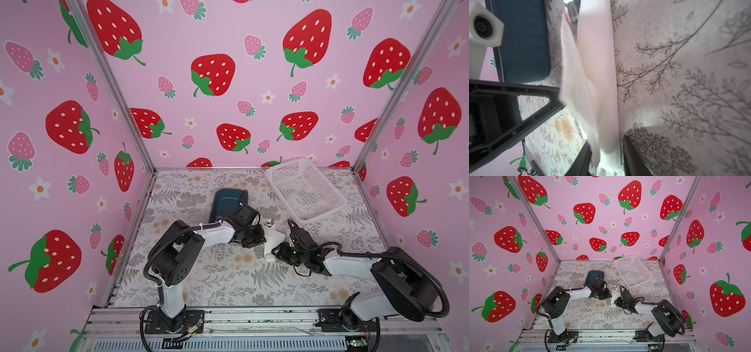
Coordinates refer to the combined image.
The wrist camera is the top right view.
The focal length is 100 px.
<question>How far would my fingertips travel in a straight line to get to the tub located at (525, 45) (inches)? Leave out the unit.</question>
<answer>6.9</answer>
